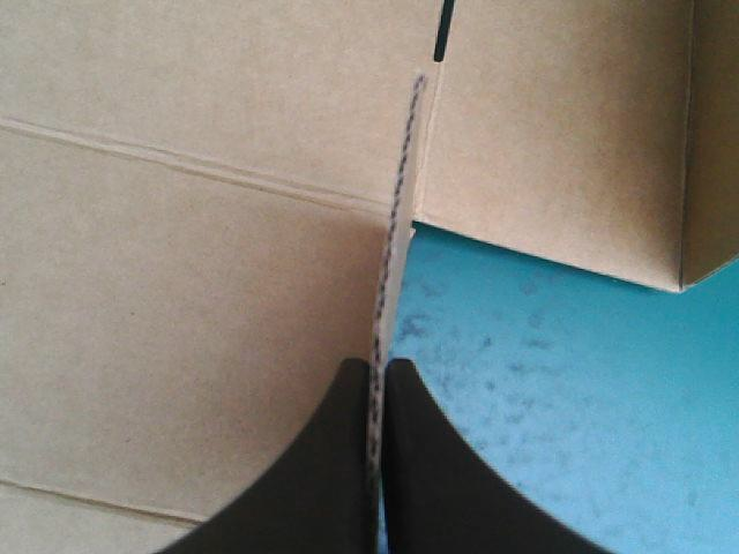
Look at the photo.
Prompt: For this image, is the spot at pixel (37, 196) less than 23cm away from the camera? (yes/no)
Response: Yes

